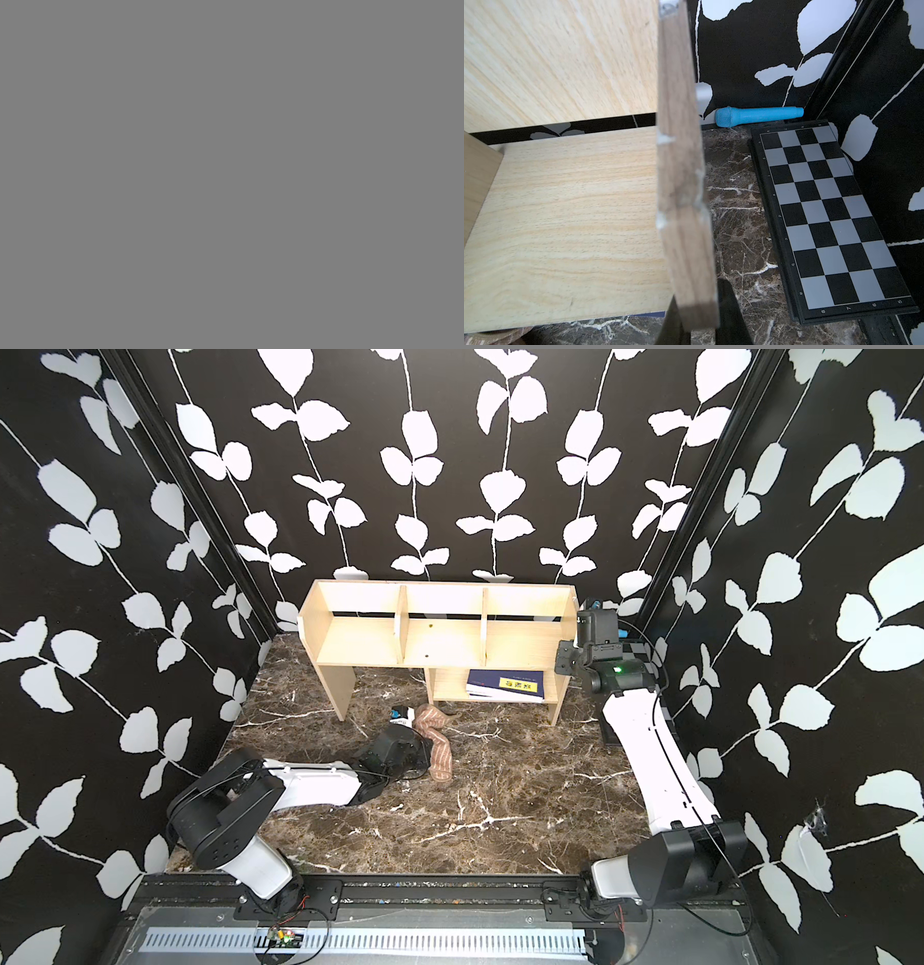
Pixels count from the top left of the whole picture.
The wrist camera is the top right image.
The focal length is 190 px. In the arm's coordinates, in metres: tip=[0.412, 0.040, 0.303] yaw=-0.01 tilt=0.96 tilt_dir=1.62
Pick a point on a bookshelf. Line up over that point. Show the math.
Bookshelf: at (570, 214)
Going straight down, the gripper lands at: (702, 287)
Offset right in the picture ≈ -0.112 m
Offset up in the picture ≈ 0.049 m
Picture right, in the arm's axes = (cos(yaw), sin(yaw)) = (cos(-0.01), sin(-0.01)) = (1.000, -0.010)
Picture up, in the arm's axes = (-sin(yaw), cos(yaw)) = (0.010, 1.000)
Move = offset right × picture right + offset up × picture up = -0.112 × (1.000, -0.010) + 0.049 × (0.010, 1.000) = (-0.112, 0.050) m
Target = tip + move = (0.412, 0.040) + (-0.112, 0.050) = (0.300, 0.090) m
Distance to move = √((-0.112)² + 0.050²) = 0.123 m
Lined up to begin with (within 0.02 m)? 0.123 ≥ 0.02, so no
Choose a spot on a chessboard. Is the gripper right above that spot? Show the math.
Chessboard: at (825, 214)
Going straight down, the gripper lands at: (702, 287)
Offset right in the picture ≈ 0.207 m
Offset up in the picture ≈ 0.115 m
Picture right, in the arm's axes = (cos(yaw), sin(yaw)) = (cos(-0.01), sin(-0.01)) = (1.000, -0.010)
Picture up, in the arm's axes = (-sin(yaw), cos(yaw)) = (0.010, 1.000)
Move = offset right × picture right + offset up × picture up = 0.207 × (1.000, -0.010) + 0.115 × (0.010, 1.000) = (0.208, 0.113) m
Target = tip + move = (0.412, 0.040) + (0.208, 0.113) = (0.620, 0.153) m
Distance to move = √(0.208² + 0.113²) = 0.237 m
Lined up (within 0.02 m)? 0.237 ≥ 0.02, so no
